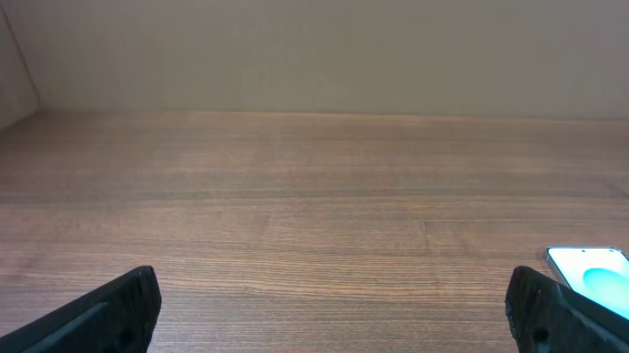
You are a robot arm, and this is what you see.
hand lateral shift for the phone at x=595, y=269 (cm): right 23.0
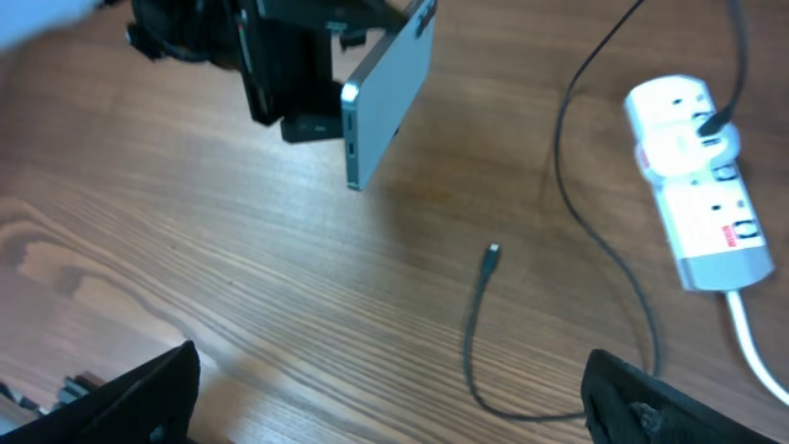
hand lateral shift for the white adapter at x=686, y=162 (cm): right 25.4
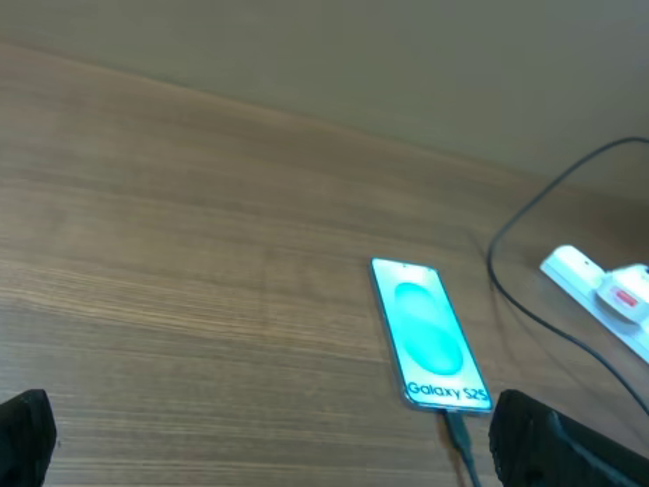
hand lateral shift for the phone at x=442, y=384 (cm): right 12.1
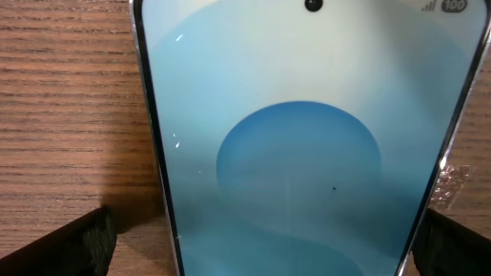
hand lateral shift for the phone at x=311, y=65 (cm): right 1.0
